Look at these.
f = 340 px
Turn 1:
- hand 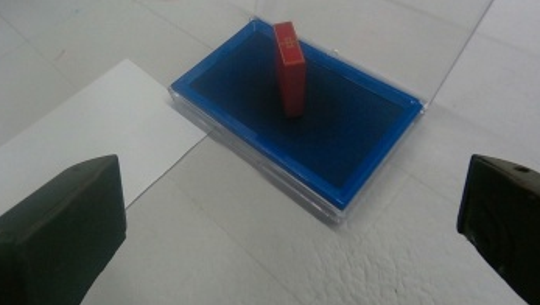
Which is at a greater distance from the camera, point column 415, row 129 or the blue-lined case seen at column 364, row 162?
point column 415, row 129
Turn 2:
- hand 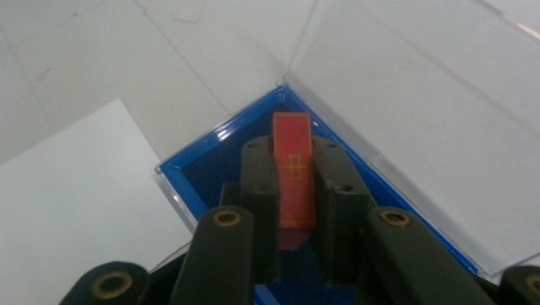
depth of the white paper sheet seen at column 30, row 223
0.174 meters
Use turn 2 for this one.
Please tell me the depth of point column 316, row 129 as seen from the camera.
0.176 meters
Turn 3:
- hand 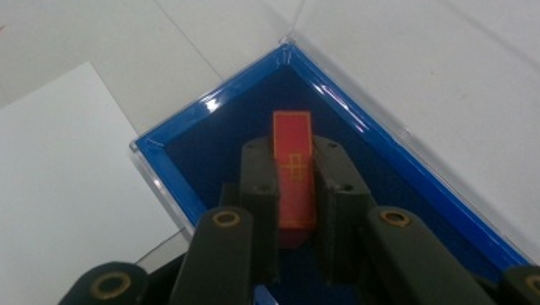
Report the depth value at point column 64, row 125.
0.156 meters
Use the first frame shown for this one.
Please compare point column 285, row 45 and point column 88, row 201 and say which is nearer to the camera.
point column 88, row 201
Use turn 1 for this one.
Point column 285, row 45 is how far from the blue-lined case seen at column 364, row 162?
0.073 meters
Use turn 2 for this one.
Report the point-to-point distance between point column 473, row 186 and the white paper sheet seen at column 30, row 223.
0.234 meters
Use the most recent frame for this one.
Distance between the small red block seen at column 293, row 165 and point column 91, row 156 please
0.105 meters
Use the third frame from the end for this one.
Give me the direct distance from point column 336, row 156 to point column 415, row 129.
0.060 meters
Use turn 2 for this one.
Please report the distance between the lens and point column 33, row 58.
0.225 meters
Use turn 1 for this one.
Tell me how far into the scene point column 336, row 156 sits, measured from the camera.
0.184 meters
